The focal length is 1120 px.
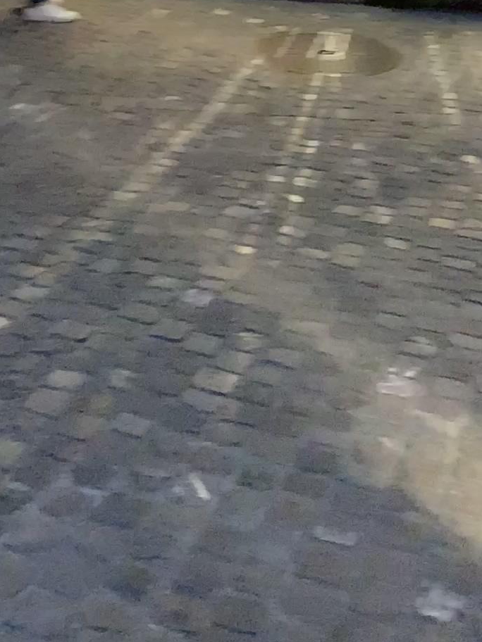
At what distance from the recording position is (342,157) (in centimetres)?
421

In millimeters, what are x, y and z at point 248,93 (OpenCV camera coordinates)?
(34, -1006, 4906)

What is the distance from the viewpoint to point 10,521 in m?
2.10

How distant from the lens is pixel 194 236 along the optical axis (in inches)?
134

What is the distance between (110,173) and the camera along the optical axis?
386 cm

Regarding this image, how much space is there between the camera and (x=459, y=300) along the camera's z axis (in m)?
3.14

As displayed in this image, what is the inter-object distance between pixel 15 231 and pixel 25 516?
1402 mm

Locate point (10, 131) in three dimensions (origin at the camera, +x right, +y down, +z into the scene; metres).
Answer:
(-0.88, -0.72, 4.16)

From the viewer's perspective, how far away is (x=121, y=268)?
3.17m

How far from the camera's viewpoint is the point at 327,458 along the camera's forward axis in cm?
238

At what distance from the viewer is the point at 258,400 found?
258 centimetres

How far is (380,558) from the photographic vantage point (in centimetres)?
210

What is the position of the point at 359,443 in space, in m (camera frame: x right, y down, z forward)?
(0.25, 0.26, 2.45)
